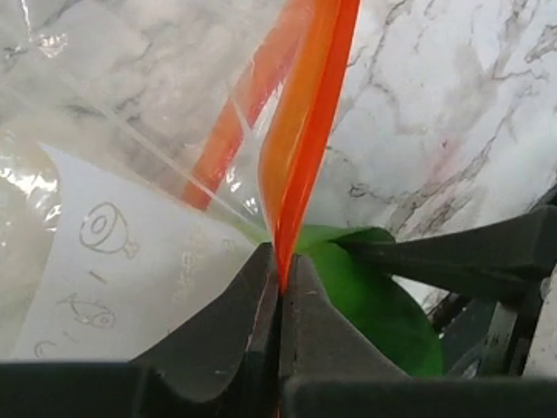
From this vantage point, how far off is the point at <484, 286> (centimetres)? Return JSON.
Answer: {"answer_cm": 23.5}
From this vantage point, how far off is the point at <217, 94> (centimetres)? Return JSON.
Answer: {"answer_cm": 25.6}
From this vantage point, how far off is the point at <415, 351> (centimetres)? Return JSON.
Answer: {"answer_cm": 27.8}
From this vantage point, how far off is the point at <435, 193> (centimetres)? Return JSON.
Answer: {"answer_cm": 36.2}
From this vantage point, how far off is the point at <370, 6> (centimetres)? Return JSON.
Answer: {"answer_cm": 28.7}
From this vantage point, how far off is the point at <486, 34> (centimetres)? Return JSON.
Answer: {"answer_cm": 34.1}
